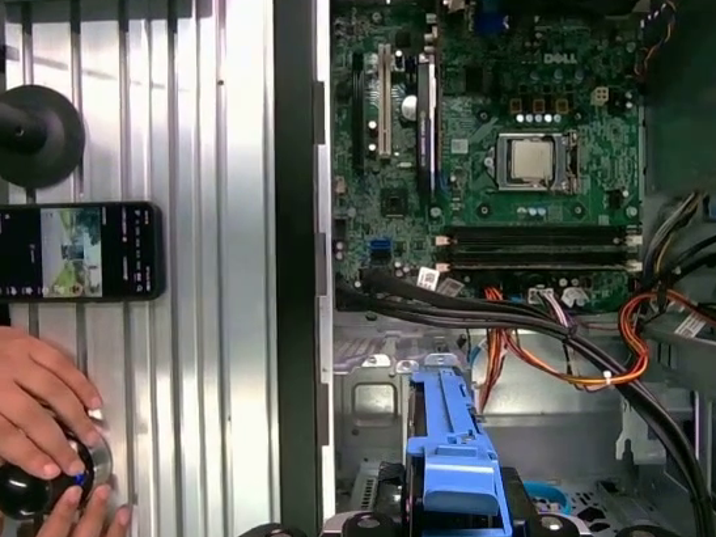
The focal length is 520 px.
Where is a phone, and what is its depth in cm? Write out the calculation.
Location: (83, 250)
Opposite edges: (80, 203), (82, 300)
Apparent size = √((82 - 80)² + (300 - 203)²) = 97 px
Real size ≈ 7.8 cm
Depth = focal length · real size / apparent size = 520 · 7.8 / 97 = 41.8 cm
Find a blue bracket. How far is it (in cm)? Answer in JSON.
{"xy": [464, 482], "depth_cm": 12.3}
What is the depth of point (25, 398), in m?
0.383
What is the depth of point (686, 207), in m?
0.402
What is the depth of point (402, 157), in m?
0.406
